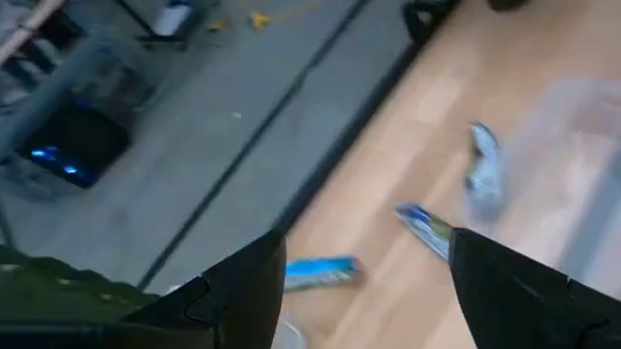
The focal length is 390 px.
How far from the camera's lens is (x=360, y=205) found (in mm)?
525

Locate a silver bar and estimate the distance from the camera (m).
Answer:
(483,165), 0.449 m

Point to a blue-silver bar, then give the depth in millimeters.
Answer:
(424,226), 438 millimeters

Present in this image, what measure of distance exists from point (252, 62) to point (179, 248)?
4.207 ft

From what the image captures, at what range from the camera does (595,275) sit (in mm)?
356

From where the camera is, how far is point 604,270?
35.4 centimetres

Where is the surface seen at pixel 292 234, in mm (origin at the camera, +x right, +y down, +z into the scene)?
(-25, 86, 553)

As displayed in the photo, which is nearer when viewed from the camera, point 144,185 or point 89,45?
point 144,185

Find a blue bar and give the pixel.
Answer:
(322, 273)

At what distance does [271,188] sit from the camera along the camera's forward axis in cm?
181.9

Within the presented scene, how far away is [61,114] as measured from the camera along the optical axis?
7.711ft

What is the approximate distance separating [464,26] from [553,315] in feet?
2.087

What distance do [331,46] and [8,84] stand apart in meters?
2.023

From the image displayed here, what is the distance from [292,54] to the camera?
2.356 meters

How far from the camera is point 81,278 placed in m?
0.286

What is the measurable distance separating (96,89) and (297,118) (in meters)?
1.680

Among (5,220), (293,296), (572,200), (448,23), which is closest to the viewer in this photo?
(572,200)

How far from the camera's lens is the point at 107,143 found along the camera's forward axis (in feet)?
8.419

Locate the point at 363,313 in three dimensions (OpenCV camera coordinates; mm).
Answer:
(63, 163, 445)

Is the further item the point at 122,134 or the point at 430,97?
the point at 122,134
